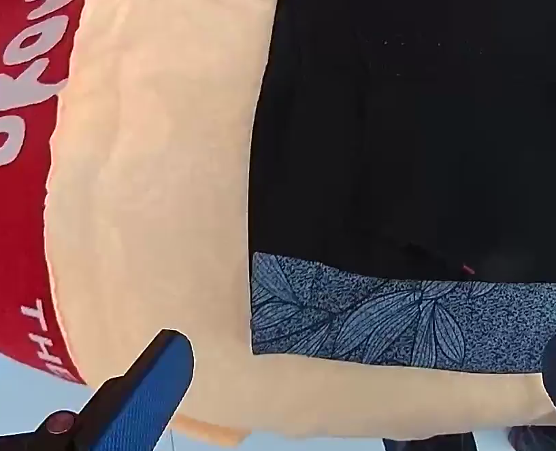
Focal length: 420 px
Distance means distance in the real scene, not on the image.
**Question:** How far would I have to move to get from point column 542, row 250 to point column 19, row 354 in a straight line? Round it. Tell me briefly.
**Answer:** Best guess: 48 cm.

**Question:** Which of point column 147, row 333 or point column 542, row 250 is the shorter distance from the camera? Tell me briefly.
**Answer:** Point column 542, row 250.

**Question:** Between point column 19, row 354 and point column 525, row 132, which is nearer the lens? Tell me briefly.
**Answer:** Point column 525, row 132, I think.

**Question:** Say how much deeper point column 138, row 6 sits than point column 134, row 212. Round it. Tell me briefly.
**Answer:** 5 cm.

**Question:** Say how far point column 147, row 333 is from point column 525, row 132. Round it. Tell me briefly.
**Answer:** About 29 cm.

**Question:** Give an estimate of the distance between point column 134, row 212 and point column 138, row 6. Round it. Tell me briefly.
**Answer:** It's about 20 cm.

